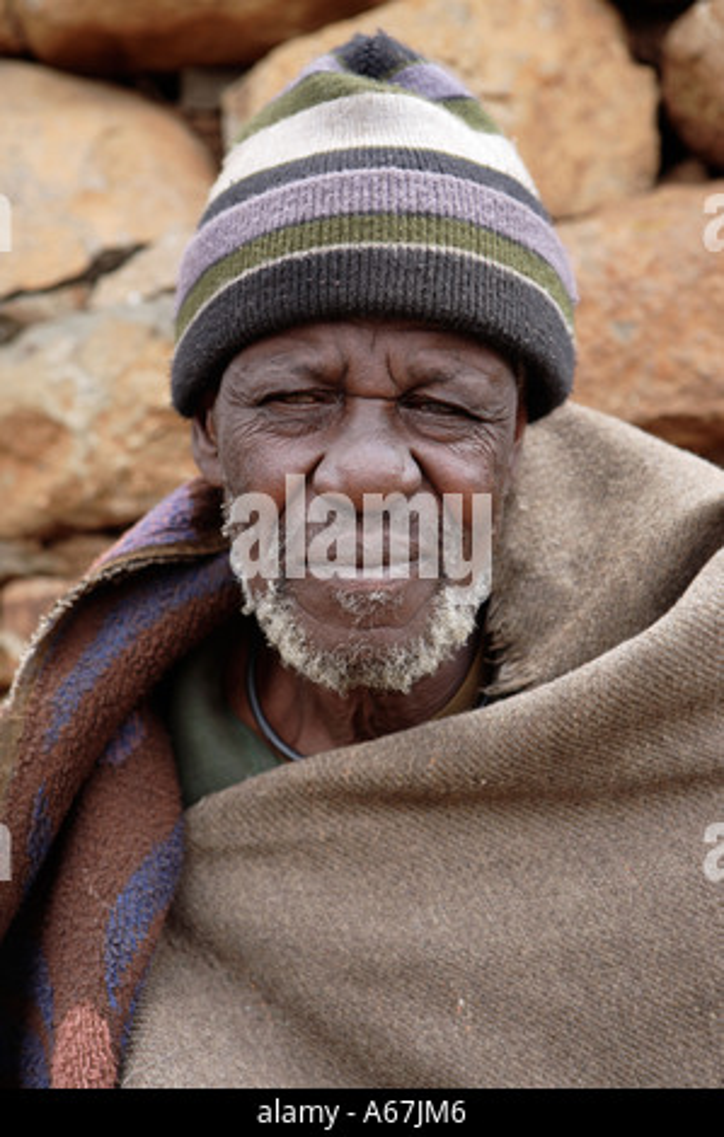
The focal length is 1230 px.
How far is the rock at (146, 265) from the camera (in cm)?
224.2
